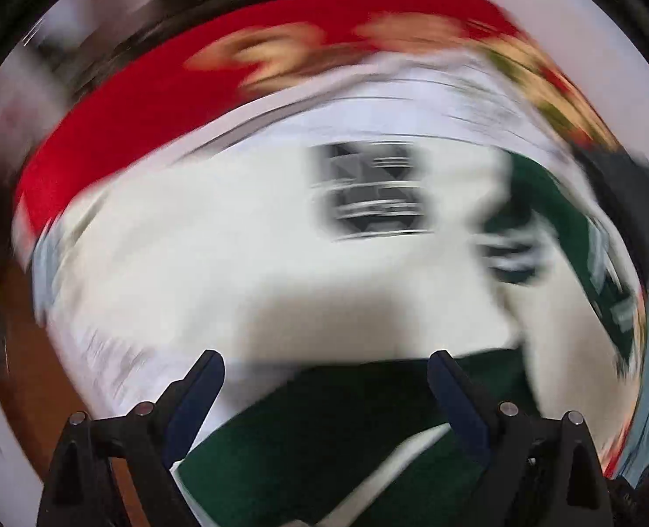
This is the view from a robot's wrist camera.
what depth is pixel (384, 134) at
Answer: 31.0 centimetres
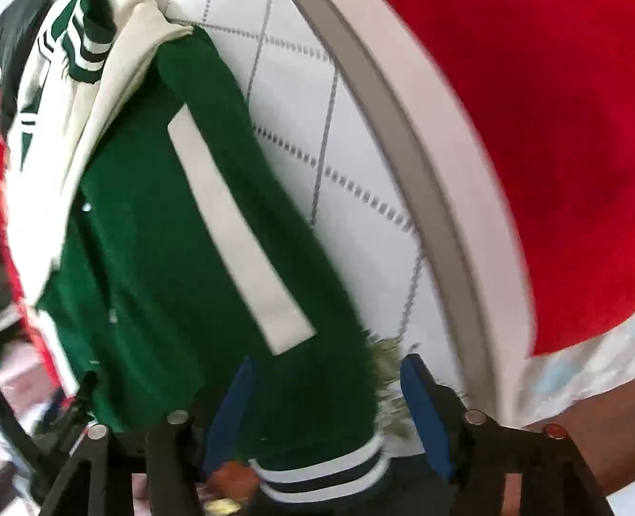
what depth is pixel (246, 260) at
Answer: 14.8 centimetres
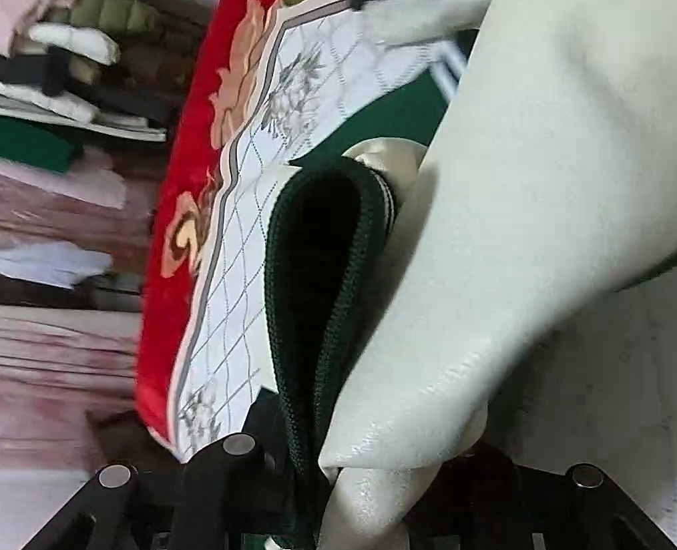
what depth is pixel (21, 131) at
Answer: 114.9 centimetres
